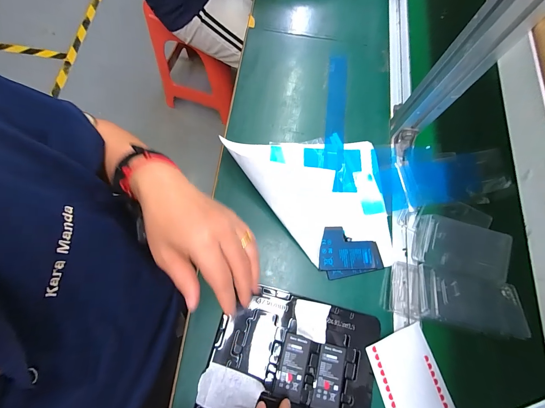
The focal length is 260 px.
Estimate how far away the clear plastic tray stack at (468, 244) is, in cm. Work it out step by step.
Edges: (414, 235), (509, 260)
True size: about 14.9 cm
Size in pixels = sqrt((509 - 414)^2 + (260 - 235)^2) = 98 px
Distance from the camera = focal length * true size / size in pixels = 260 * 14.9 / 98 = 39.5 cm
